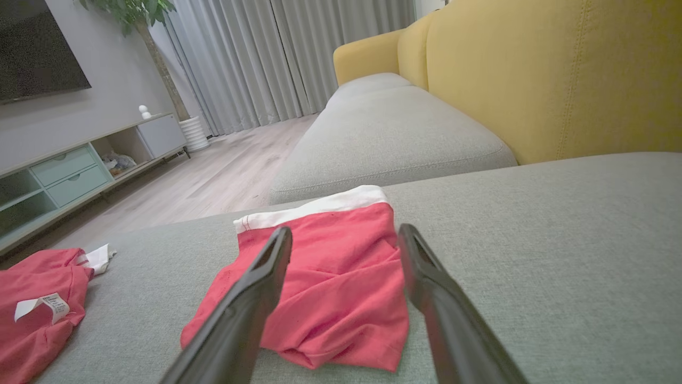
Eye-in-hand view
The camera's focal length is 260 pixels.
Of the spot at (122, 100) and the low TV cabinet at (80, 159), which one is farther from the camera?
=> the spot at (122, 100)
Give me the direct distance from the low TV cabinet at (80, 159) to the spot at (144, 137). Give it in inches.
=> 23.3in
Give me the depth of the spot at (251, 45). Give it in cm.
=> 315.4cm
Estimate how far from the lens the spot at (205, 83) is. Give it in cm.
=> 339.5cm
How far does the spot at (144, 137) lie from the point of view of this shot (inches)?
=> 89.1in
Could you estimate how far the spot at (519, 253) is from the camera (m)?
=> 0.215m
